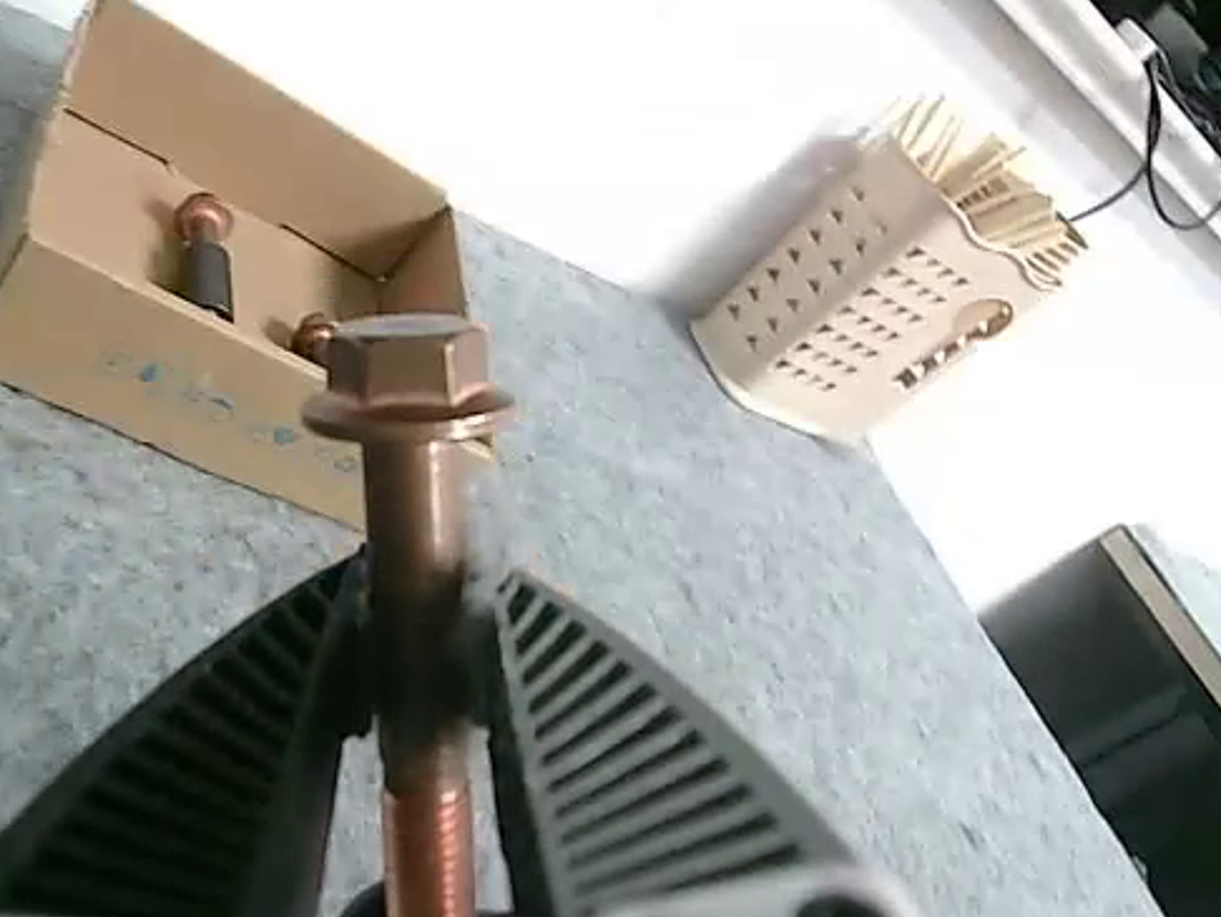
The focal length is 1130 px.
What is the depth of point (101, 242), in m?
0.371
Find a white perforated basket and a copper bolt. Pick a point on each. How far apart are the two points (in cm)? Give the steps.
White perforated basket: at (880, 287), depth: about 60.8 cm
Copper bolt: at (410, 413), depth: about 10.2 cm
Difference across the image: about 24.3 cm
Depth difference = 60.8 - 10.2 = 50.6 cm
Distance = sqrt(difference across the image^2 + depth difference^2) = sqrt(24.3^2 + 50.6^2) = 56.1 cm
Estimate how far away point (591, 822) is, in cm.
9.1
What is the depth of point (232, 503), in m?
0.333
